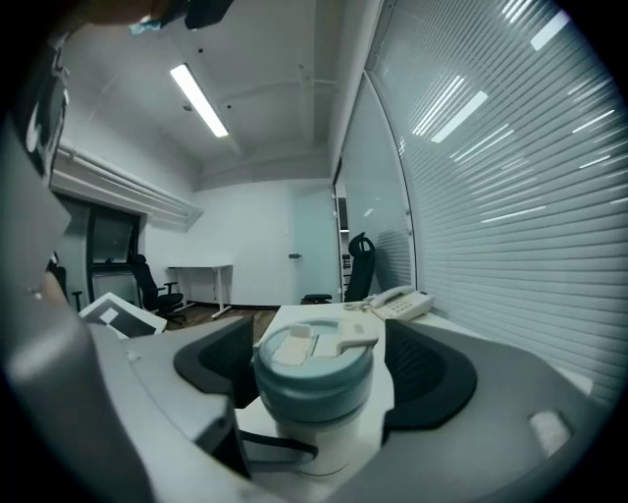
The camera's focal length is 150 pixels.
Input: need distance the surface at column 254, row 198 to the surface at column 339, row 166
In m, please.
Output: It comes to 1.644 m.
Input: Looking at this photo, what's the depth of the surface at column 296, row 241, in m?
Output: Its depth is about 2.572 m.
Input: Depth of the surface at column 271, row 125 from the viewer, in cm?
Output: The surface at column 271, row 125 sits about 222.5 cm away.
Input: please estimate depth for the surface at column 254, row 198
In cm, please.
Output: Somewhere near 262.2 cm.
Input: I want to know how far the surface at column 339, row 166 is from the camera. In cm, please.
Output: 208.6 cm from the camera.
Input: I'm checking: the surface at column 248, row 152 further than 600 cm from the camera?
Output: No
